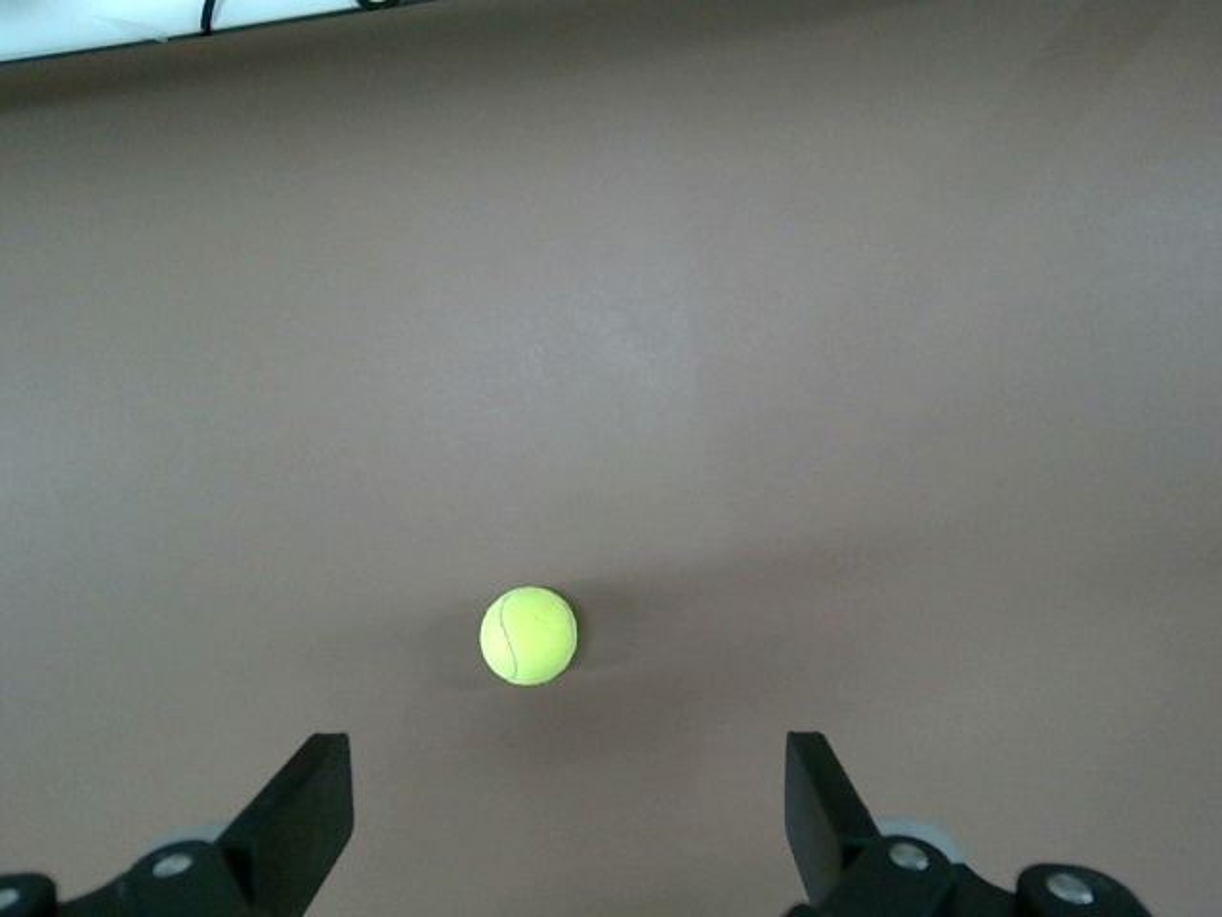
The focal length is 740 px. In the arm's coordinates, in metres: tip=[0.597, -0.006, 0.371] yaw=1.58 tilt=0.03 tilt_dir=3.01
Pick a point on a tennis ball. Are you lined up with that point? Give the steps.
Tennis ball: at (527, 631)
Spot straight below the gripper: (601, 522)
Error right in the image: about -0.049 m
Error up in the image: about -0.065 m
Image right, in the arm's axes = (cos(yaw), sin(yaw)) = (cos(1.58), sin(1.58)) = (-0.009, 1.000)
Image up, in the arm's axes = (-sin(yaw), cos(yaw)) = (-1.000, -0.009)
Move = error right * image right + error up * image up = -0.049 * (-0.009, 1.000) + (-0.065) * (-1.000, -0.009) = (0.065, -0.048) m
Target = tip + move = (0.597, -0.006) + (0.065, -0.048) = (0.662, -0.054) m
Length of the move = sqrt(0.065^2 + (-0.048)^2) = 0.081 m
Lined up (within 0.02 m)? 0.081 >= 0.02, so no
